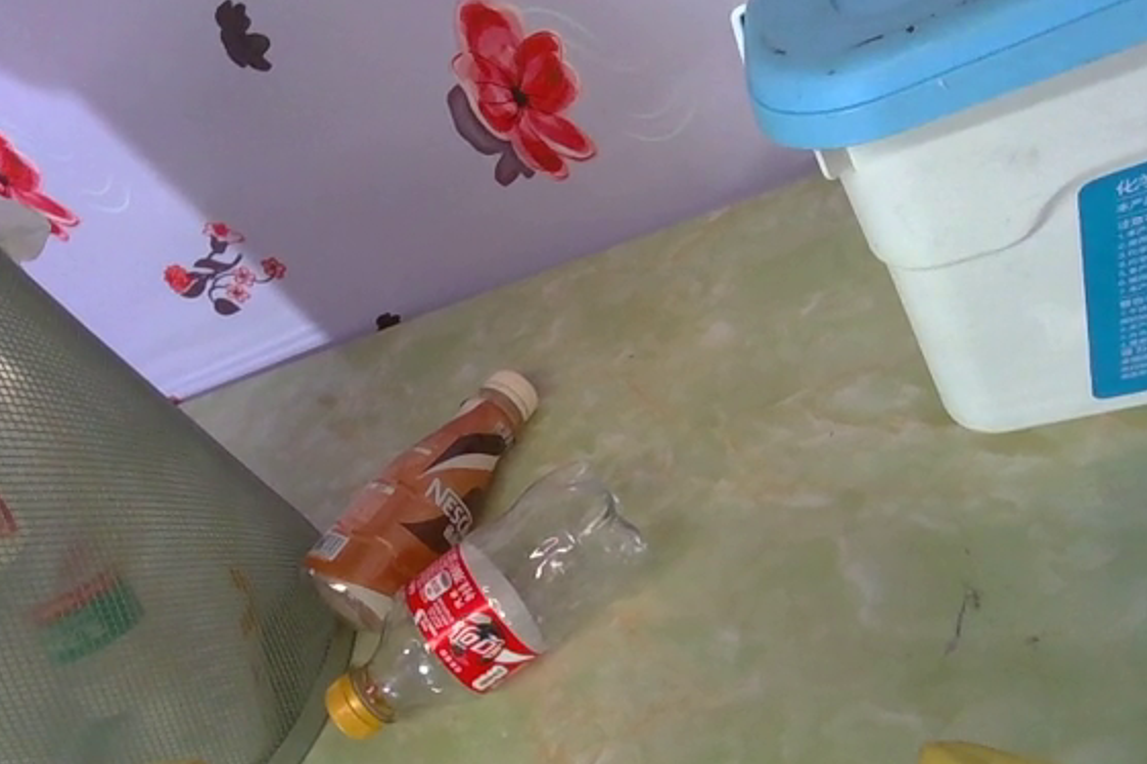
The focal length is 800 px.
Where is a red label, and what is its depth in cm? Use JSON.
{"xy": [456, 622], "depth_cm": 33.0}
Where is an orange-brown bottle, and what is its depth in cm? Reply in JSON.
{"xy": [416, 509], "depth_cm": 40.2}
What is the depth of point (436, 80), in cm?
49.3
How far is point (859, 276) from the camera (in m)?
0.405
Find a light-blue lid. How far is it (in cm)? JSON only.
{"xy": [849, 64], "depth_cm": 18.9}
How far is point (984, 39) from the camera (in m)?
0.175
